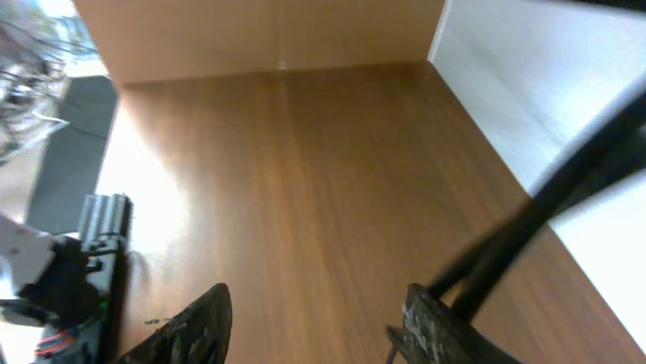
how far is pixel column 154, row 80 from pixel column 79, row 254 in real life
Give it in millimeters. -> Somewhere around 555 millimeters.
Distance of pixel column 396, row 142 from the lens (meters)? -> Estimated at 0.715 meters.
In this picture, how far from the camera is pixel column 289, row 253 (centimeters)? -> Pixel column 289, row 253 sits about 53.5 centimeters away.
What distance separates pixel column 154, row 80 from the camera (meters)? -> Roughly 0.805 meters.
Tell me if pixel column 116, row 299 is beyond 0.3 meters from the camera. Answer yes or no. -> Yes
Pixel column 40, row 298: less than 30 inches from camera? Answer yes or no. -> Yes
